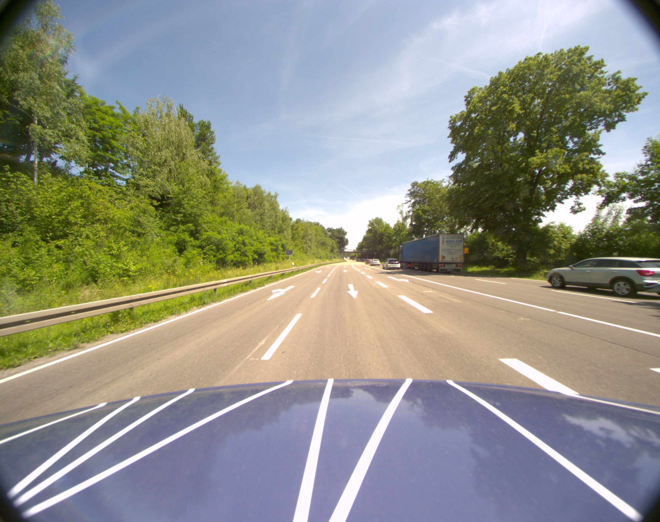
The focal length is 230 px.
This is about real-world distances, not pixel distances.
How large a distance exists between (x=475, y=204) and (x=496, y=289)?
45.1 ft

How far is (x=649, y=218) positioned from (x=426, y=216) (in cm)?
3113

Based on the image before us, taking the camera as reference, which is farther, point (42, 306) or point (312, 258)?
point (312, 258)

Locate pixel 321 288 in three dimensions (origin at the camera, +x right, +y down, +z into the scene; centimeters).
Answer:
(-57, 146, 1347)

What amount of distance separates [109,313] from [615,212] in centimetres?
3269

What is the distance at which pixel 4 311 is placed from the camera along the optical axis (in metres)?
6.24

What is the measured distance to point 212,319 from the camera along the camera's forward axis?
23.2 feet

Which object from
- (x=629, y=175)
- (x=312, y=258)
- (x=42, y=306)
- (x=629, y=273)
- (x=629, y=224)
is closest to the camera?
(x=42, y=306)

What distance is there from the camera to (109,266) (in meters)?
10.6

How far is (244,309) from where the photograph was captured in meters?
8.37

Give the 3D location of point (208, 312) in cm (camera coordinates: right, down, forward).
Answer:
(-427, 170, 807)

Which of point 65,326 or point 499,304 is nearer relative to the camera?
point 65,326

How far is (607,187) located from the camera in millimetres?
16839

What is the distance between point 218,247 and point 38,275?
1145cm

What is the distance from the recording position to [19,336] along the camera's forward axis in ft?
12.6

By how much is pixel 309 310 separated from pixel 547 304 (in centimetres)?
802

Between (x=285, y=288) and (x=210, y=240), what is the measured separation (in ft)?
30.5

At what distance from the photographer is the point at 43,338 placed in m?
4.71

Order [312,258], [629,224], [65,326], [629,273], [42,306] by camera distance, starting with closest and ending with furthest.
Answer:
1. [65,326]
2. [42,306]
3. [629,273]
4. [629,224]
5. [312,258]

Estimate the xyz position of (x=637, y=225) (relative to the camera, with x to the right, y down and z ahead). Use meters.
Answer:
(20.22, -2.54, 15.32)

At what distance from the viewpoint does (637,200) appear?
15.8 metres

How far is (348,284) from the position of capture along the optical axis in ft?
50.2

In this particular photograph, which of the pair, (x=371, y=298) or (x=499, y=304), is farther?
(x=371, y=298)
